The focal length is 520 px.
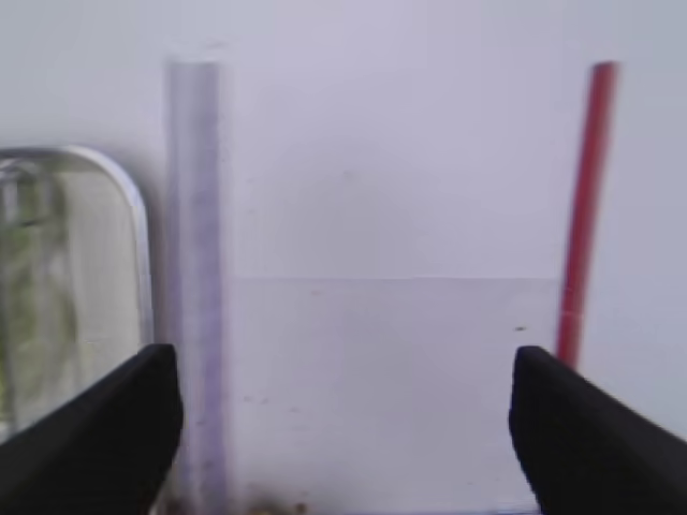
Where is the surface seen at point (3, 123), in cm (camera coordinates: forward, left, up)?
(22.1, 14.3, 4.9)

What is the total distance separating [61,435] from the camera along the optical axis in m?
0.080

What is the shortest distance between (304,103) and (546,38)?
10.3cm

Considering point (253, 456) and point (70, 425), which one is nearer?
point (70, 425)

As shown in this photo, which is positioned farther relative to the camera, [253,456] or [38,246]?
[253,456]

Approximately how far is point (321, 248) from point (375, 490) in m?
0.126

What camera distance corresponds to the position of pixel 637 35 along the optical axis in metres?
0.216

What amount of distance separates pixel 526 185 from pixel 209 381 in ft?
0.558

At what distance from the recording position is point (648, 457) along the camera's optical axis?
0.074m

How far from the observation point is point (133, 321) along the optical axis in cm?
24.0

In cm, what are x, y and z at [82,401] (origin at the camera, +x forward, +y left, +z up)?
(9.1, 4.5, -2.8)

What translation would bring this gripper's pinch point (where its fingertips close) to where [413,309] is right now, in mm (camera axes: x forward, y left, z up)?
(122, -31, 2)

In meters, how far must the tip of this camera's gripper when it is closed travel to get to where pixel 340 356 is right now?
0.129

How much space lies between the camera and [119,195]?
9.01 inches

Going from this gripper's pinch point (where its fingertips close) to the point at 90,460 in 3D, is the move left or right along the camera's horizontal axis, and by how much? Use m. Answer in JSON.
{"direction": "left", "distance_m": 0.039}

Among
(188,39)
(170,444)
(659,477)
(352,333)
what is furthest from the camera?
(352,333)

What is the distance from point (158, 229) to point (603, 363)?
0.700 feet

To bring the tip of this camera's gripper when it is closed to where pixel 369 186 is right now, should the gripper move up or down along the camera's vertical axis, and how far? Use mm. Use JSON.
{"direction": "up", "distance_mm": 57}

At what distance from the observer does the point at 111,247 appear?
23.3 cm

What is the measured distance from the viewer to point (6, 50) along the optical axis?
0.215 meters

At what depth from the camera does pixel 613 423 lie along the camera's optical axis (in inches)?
3.31

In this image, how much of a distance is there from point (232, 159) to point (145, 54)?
5.4cm

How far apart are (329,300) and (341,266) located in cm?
1.7

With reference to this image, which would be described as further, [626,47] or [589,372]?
[589,372]

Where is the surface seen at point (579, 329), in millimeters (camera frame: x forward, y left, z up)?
(244, -107, -41)

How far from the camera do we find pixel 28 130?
22.2 centimetres

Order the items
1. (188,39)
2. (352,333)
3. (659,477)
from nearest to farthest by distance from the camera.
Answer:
(659,477)
(188,39)
(352,333)
